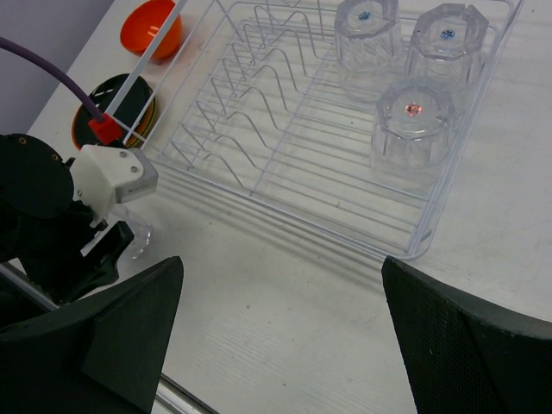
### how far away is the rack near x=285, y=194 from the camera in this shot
17.0in

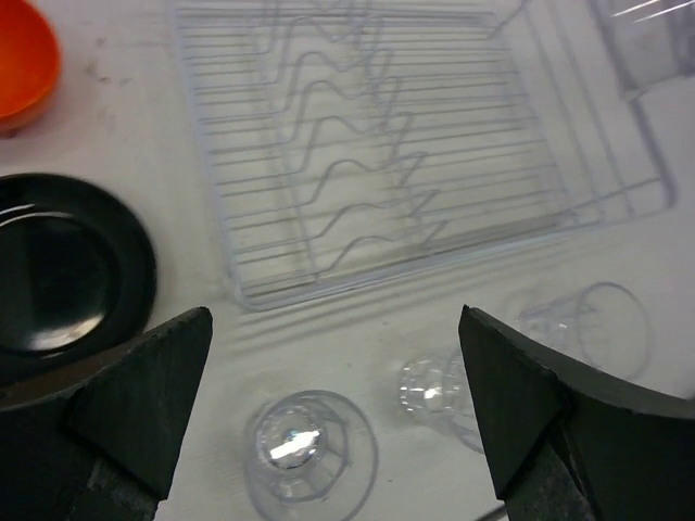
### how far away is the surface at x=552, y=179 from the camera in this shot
19.3in

